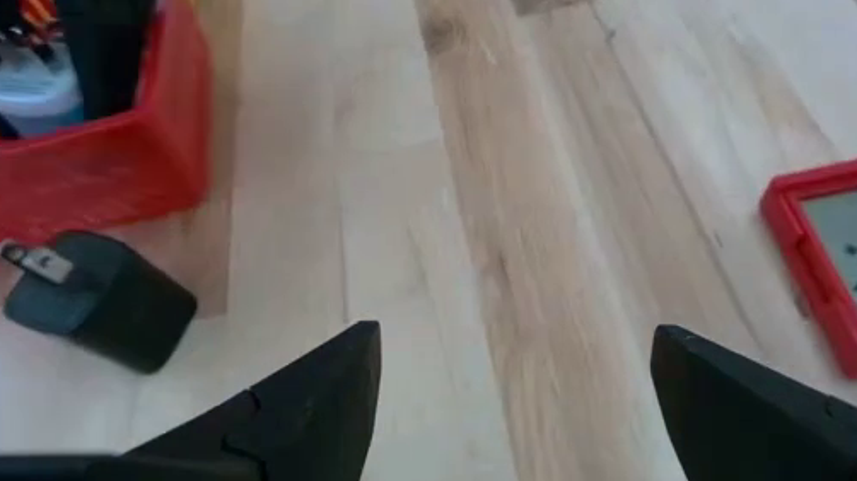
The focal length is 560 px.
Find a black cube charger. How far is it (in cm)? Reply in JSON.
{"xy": [93, 297], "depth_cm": 15.8}
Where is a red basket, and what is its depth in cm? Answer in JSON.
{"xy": [111, 173], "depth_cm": 19.0}
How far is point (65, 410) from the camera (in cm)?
18.4
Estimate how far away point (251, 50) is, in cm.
26.6
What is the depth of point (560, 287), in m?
0.180
